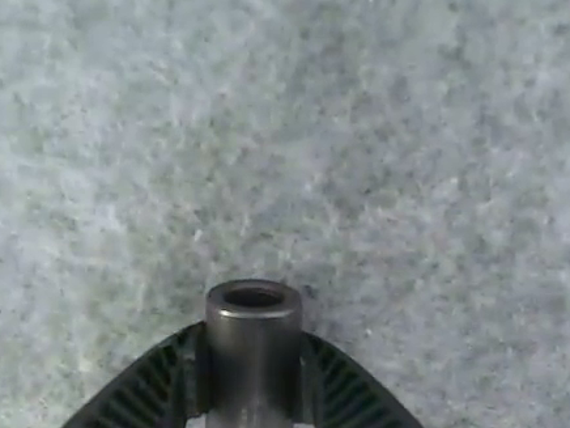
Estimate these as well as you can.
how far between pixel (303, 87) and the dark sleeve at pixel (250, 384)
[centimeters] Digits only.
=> 5.8
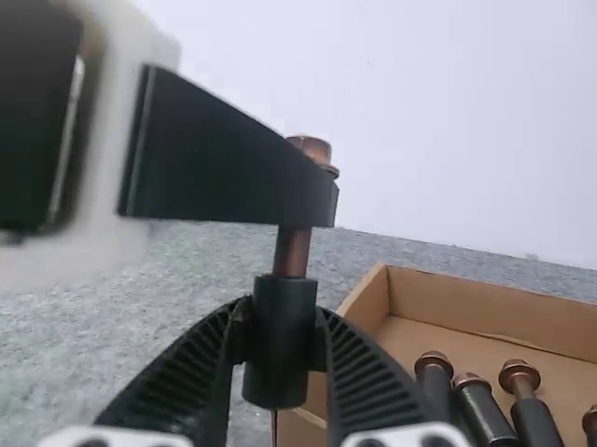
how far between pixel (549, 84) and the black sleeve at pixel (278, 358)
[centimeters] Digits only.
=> 34.9
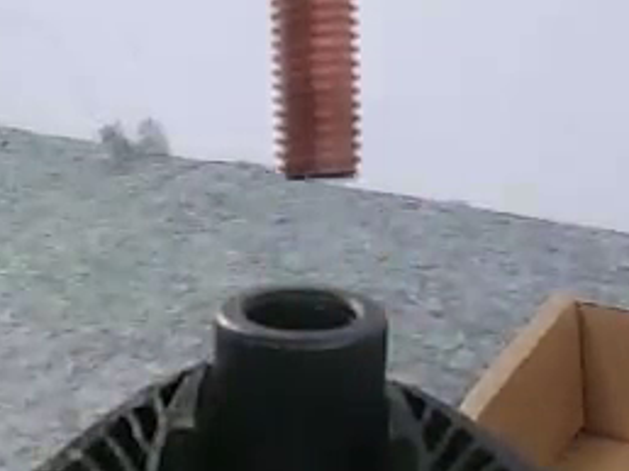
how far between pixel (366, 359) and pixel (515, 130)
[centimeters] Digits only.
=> 34.9
